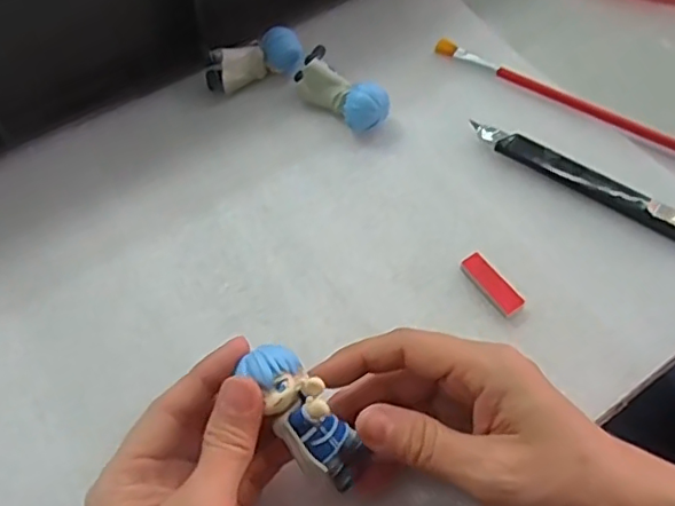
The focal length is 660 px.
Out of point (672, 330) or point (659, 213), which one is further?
point (659, 213)

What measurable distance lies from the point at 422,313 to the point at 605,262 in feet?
0.337

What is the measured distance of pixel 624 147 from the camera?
39.9cm

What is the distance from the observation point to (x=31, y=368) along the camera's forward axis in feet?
1.032

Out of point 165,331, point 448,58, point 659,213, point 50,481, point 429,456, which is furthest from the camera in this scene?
point 448,58

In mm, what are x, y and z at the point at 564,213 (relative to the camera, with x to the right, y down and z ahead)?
(124, -22, 367)

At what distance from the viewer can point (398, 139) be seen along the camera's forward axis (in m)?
0.400

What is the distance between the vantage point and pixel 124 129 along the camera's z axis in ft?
1.319

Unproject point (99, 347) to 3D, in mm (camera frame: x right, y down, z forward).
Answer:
(-118, 47, 323)

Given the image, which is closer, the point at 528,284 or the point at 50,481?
the point at 50,481

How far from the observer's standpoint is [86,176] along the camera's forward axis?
0.380 meters

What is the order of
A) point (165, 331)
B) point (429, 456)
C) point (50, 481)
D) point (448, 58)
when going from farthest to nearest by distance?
point (448, 58), point (165, 331), point (50, 481), point (429, 456)

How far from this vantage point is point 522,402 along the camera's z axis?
24.7cm

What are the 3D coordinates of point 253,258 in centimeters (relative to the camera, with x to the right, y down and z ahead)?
(-4.5, 0.3, 35.4)

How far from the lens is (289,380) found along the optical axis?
255 mm

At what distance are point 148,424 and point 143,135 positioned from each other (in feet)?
0.681

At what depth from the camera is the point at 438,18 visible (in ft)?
1.510

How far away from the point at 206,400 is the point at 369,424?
0.211 feet

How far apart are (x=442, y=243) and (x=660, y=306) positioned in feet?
0.369

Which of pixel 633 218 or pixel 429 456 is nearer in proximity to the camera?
pixel 429 456

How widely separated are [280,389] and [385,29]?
0.294m

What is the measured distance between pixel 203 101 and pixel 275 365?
0.727ft

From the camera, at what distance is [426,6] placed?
0.466m
